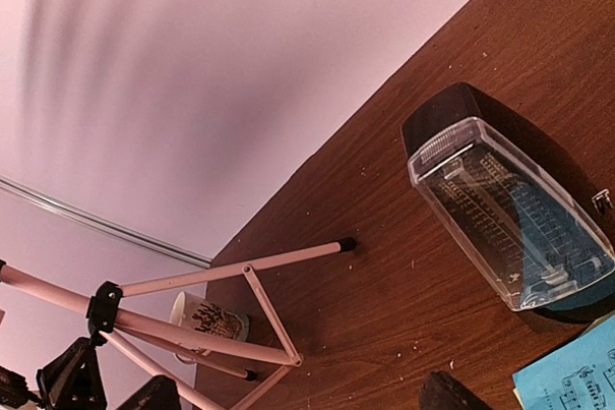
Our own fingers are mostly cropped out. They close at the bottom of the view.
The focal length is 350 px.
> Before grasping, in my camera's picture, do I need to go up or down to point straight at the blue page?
down
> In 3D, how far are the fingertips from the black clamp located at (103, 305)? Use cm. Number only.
29
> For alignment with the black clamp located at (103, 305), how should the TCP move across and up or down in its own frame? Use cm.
20 to the left, then 12 down
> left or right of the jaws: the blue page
right
